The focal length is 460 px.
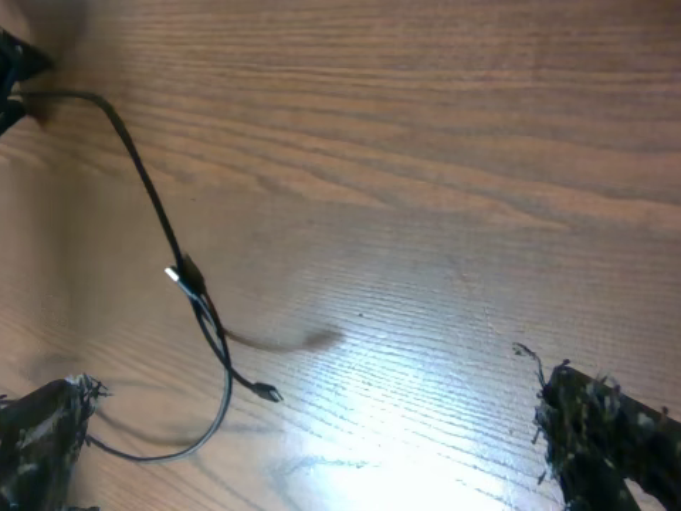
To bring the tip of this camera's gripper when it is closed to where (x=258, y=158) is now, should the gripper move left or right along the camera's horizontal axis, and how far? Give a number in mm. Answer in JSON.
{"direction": "left", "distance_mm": 53}

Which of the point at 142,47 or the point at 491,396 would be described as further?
the point at 142,47

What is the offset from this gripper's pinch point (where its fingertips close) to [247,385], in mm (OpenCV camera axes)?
(-65, 69, 268)

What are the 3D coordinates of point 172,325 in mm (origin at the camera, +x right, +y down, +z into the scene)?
(-145, 61, 386)

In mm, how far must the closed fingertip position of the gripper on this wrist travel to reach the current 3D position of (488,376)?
231

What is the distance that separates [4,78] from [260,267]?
253 millimetres

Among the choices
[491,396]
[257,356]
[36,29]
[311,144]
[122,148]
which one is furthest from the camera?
[36,29]

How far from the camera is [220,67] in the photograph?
351mm

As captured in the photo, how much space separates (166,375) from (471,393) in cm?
25.3

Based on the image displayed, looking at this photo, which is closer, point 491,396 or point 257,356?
point 491,396

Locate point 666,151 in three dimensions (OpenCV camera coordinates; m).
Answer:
(0.171, -0.055, 0.258)

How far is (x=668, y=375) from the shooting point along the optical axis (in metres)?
0.265

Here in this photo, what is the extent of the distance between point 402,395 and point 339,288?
8.4 centimetres

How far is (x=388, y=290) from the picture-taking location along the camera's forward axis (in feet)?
1.039

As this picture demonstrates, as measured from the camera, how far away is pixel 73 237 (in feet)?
1.383

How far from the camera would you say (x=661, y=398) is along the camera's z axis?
26.7 centimetres

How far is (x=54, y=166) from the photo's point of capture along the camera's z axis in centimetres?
42.5

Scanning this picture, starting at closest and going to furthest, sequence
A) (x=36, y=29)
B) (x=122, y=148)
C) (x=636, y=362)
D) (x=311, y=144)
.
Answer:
(x=636, y=362) → (x=311, y=144) → (x=122, y=148) → (x=36, y=29)

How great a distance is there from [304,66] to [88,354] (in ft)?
1.093

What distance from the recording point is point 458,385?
305 mm

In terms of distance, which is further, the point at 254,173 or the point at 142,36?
the point at 142,36

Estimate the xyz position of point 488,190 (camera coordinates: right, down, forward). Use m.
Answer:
(0.090, -0.039, 0.290)

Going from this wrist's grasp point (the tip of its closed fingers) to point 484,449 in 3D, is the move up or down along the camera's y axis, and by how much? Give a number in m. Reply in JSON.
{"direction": "down", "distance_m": 0.089}

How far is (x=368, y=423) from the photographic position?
32.9 centimetres

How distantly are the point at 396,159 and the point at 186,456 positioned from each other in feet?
0.999

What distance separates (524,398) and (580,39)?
0.210 meters

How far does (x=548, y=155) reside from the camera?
0.911 ft
